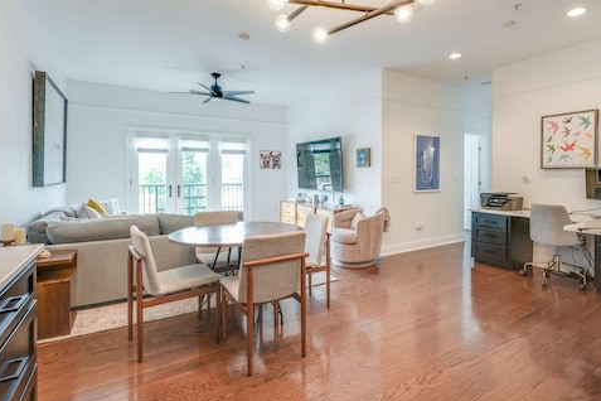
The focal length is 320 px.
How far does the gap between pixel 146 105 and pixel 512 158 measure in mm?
6539

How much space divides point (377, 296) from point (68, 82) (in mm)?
6198

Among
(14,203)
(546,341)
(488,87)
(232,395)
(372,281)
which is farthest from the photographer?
(488,87)

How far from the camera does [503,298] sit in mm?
3222

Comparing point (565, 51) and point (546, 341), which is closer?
point (546, 341)

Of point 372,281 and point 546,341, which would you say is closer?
point 546,341

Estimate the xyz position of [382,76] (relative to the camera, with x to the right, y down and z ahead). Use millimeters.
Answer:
(1285, -1935, 4756)

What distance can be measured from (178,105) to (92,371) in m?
5.46

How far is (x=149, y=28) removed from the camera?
3.61m

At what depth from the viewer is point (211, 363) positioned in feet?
7.69

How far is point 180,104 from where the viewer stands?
6717 mm

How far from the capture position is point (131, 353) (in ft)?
8.26

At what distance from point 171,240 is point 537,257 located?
4.46 metres

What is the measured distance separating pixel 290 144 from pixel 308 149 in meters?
1.29

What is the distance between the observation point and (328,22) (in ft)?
10.7

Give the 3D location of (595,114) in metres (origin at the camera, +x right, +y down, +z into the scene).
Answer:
(3.54, -1.04, 3.47)

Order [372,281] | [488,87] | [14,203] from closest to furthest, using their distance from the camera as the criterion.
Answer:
1. [14,203]
2. [372,281]
3. [488,87]

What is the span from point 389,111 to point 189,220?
130 inches

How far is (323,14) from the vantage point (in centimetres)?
311

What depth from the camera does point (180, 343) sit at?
2628 millimetres

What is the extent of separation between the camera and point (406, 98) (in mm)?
5006

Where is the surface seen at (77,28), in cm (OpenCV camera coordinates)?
(-246, -194, 371)
